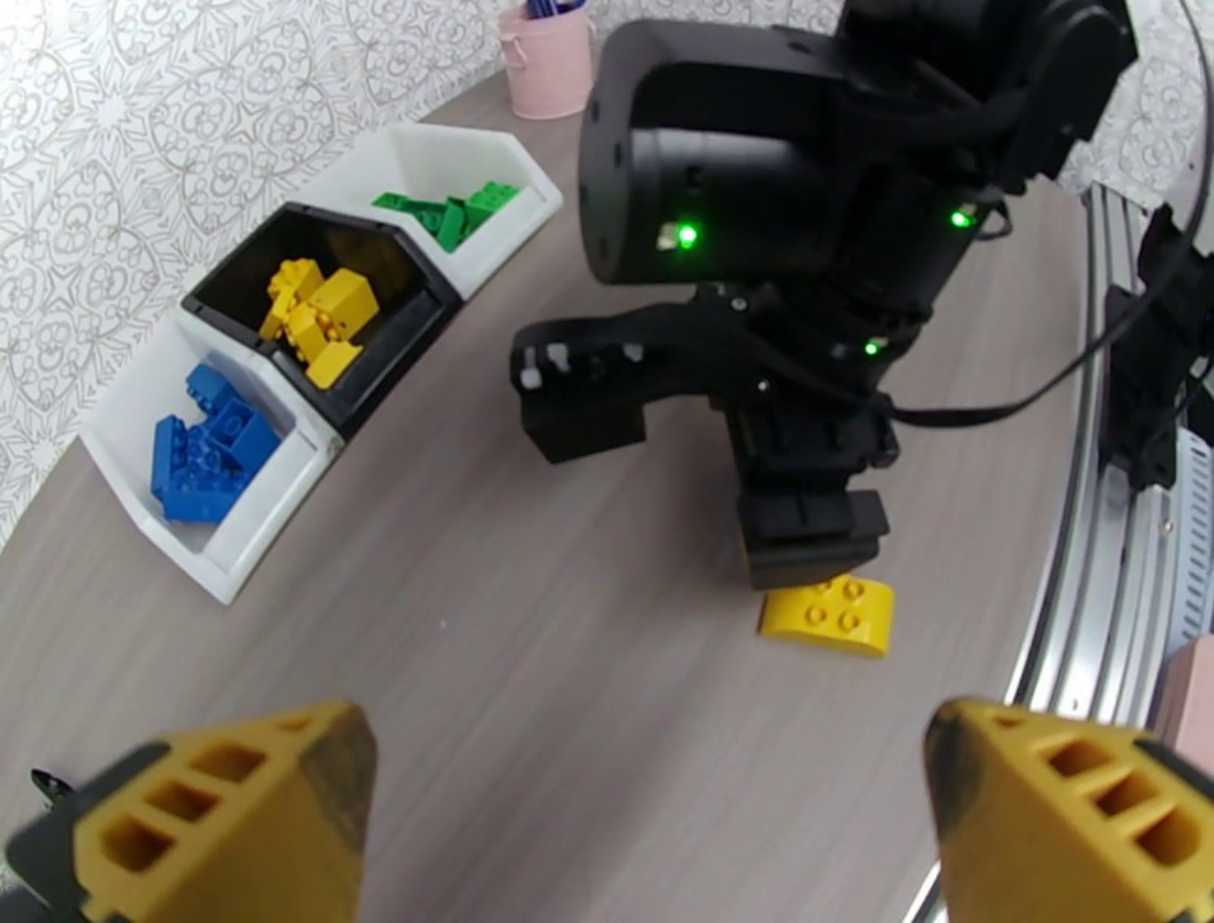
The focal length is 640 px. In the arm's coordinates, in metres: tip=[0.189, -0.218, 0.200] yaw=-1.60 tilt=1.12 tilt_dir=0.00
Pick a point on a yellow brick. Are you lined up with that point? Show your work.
Yellow brick: at (844, 614)
Going straight down, the gripper lands at: (668, 812)
Error right in the image ≈ 0.083 m
Error up in the image ≈ 0.084 m
Image right, in the arm's axes = (cos(yaw), sin(yaw)) = (cos(-1.60), sin(-1.60)) = (-0.029, -1.000)
Image up, in the arm's axes = (-sin(yaw), cos(yaw)) = (1.000, -0.029)
Move = error right · image right + error up · image up = 0.083 · (-0.029, -1.000) + 0.084 · (1.000, -0.029) = (0.082, -0.085) m
Target = tip + move = (0.189, -0.218) + (0.082, -0.085) = (0.271, -0.303) m
Distance to move = √(0.082² + (-0.085)²) = 0.118 m
Lined up (within 0.02 m)? 0.118 ≥ 0.02, so no
